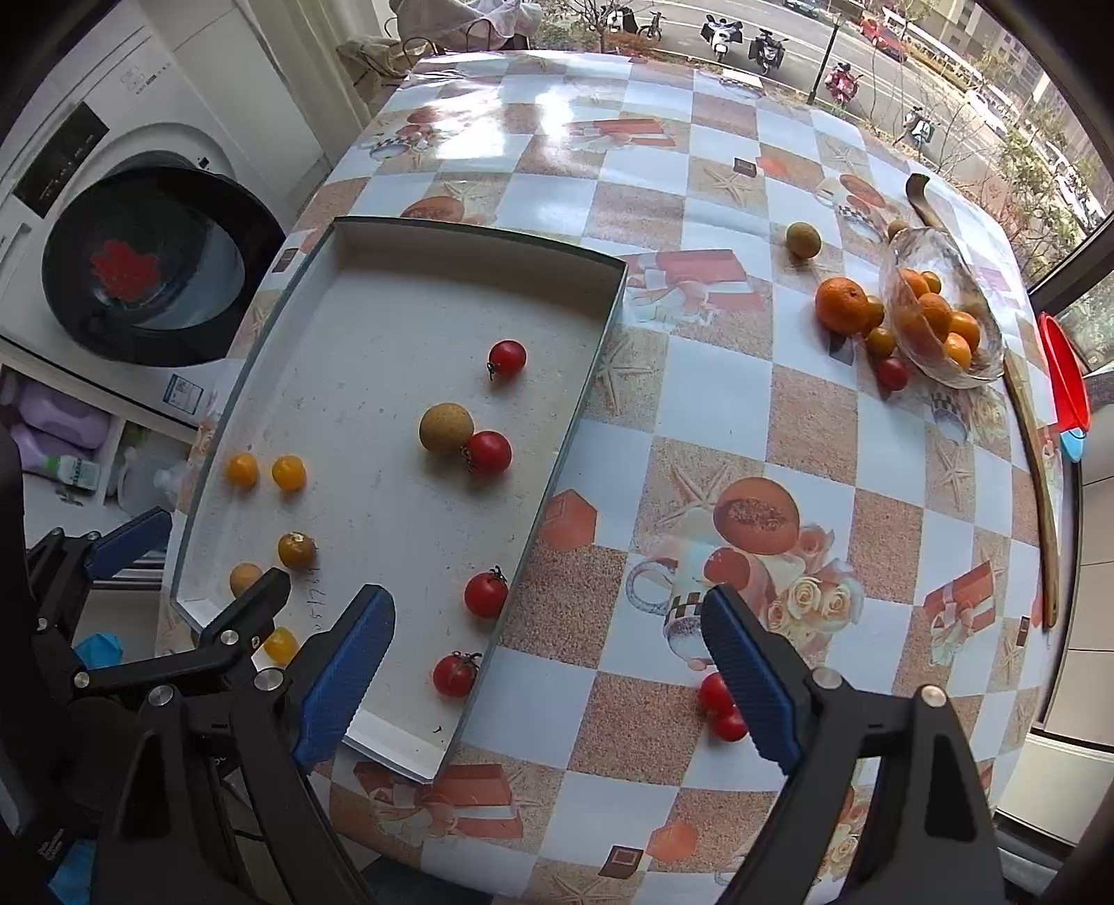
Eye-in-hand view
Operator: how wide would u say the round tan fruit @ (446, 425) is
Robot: 2.6 cm
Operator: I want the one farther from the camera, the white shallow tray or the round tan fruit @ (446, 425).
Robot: The white shallow tray
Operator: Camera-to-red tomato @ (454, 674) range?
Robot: 18.7 cm
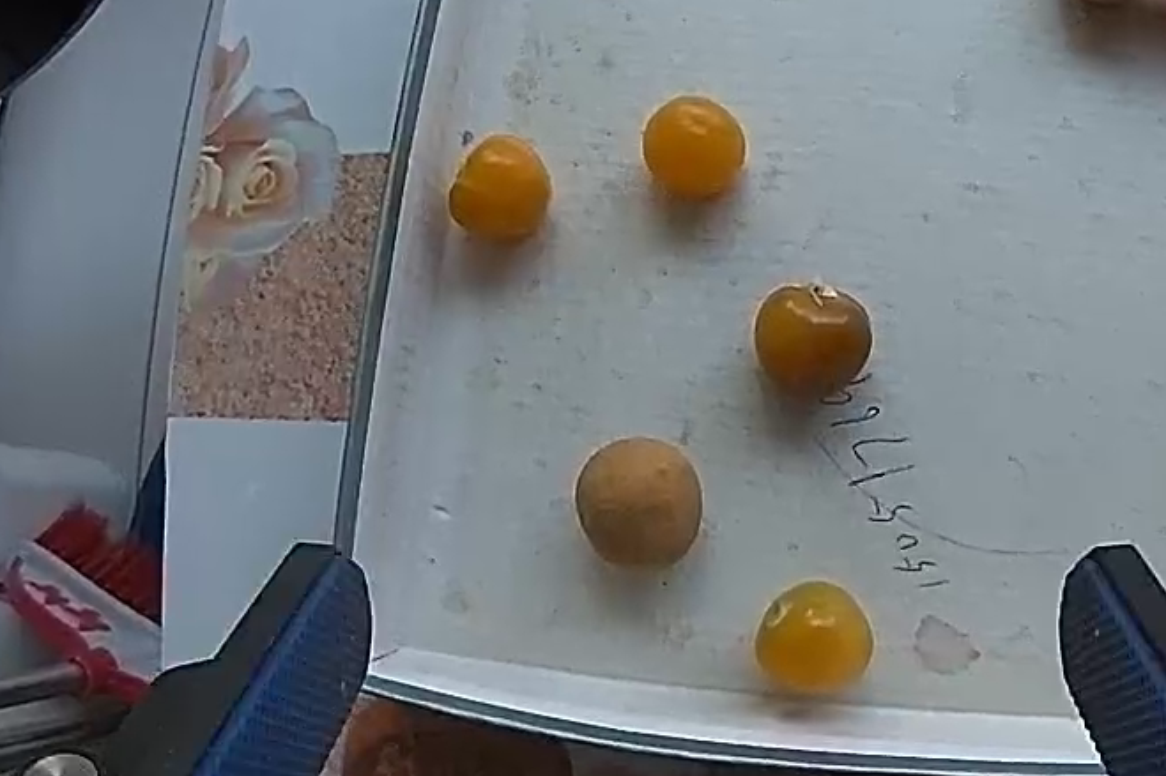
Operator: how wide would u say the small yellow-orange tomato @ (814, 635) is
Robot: 2.2 cm
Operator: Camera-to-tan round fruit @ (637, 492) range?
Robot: 20.0 cm
